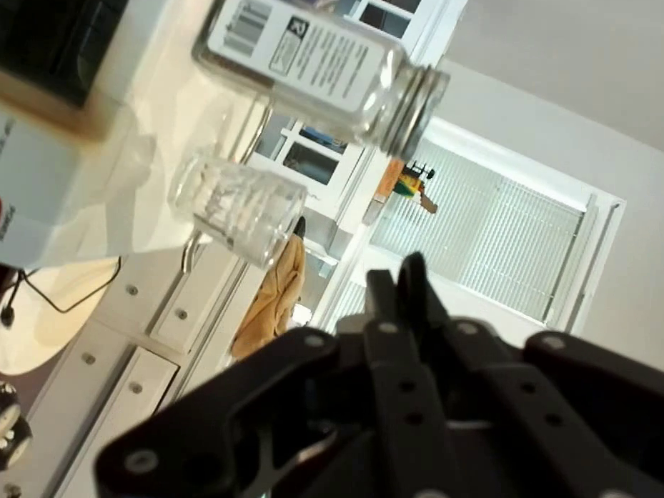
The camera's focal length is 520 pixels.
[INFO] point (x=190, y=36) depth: 0.22 m
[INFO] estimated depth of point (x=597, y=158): 2.39 m
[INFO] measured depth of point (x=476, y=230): 2.35 m
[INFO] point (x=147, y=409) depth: 1.53 m
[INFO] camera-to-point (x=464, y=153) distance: 2.40 m
